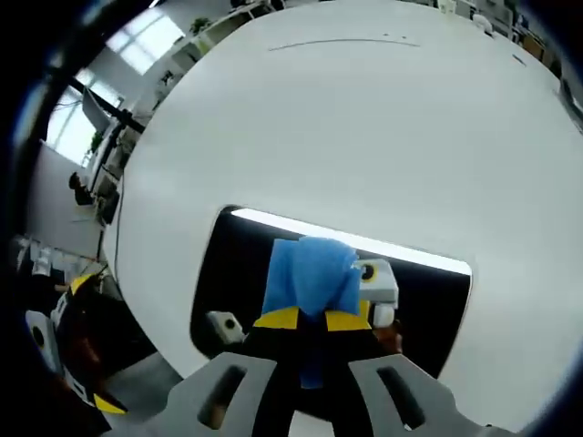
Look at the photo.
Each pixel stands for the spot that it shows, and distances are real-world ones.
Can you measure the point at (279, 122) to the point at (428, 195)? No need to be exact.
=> 169 mm
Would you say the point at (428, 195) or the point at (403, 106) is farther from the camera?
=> the point at (403, 106)
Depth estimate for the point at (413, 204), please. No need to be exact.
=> 129 mm
